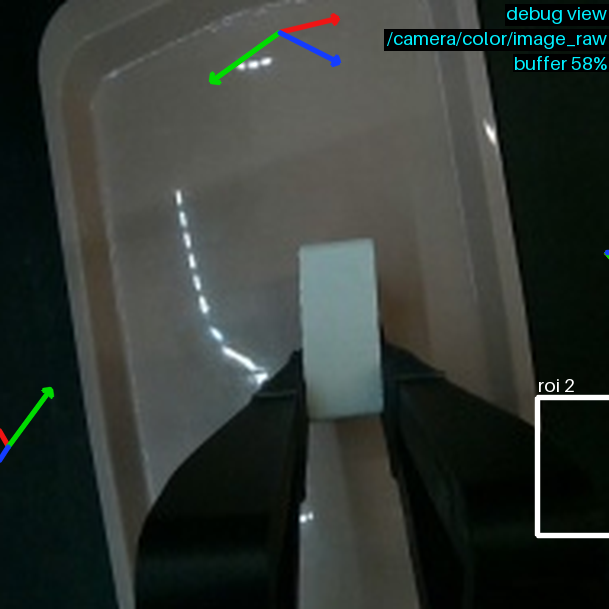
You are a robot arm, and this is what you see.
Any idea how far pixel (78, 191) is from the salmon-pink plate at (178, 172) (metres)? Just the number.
0.034
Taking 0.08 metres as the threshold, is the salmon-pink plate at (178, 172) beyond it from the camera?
Yes.
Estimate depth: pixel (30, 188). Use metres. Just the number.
0.187
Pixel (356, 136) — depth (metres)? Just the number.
0.172
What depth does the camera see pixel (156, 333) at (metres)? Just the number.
0.182
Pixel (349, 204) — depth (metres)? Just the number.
0.173
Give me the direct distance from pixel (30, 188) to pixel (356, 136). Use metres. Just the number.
0.118
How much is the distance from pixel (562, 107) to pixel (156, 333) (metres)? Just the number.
0.152
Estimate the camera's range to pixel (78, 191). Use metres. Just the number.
0.178
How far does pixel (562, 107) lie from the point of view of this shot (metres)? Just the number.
0.165
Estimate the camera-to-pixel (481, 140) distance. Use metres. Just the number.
0.161
